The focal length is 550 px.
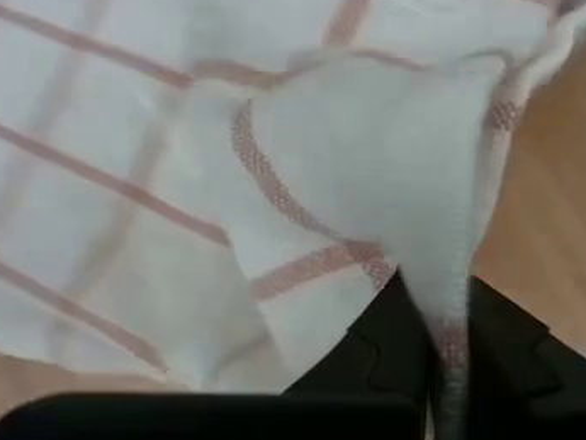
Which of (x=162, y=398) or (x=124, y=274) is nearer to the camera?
(x=162, y=398)

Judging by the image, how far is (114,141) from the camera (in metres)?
0.246

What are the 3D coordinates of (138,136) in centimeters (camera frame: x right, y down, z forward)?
(-6.4, -3.6, 24.1)

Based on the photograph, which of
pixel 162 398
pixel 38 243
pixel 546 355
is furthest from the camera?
pixel 38 243

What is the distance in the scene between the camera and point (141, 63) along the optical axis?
0.792 ft

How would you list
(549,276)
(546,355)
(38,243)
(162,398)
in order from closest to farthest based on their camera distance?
(162,398) < (546,355) < (549,276) < (38,243)

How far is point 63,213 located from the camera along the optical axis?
0.255 metres

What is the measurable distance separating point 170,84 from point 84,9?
2.40 inches

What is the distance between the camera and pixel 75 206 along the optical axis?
0.829ft

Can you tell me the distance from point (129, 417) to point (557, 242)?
0.639ft

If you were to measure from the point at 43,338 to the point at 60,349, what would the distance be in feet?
0.033

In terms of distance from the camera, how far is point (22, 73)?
26.7 centimetres

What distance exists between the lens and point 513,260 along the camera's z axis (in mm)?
202

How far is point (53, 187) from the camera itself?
0.258 m

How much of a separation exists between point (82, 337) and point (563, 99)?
222mm

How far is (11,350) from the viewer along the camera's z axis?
0.863 feet

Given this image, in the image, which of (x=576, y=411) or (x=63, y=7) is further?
(x=63, y=7)

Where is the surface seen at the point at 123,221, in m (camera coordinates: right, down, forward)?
(-0.071, 0.000, 0.243)

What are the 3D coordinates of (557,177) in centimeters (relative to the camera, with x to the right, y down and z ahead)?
(10.2, -1.6, 20.0)

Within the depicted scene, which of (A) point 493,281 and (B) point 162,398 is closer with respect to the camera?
(B) point 162,398

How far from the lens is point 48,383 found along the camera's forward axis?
265 mm

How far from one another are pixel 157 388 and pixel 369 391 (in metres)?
0.193

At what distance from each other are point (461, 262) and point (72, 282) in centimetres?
19.8
